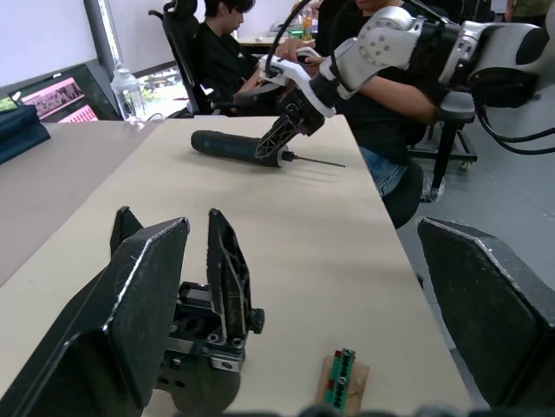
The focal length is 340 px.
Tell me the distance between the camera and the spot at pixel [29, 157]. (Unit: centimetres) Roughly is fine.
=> 60 cm
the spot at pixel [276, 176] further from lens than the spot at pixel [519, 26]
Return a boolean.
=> True
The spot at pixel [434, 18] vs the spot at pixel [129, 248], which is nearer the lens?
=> The spot at pixel [129, 248]
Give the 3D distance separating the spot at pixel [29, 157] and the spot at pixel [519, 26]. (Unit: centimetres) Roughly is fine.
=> 73 cm
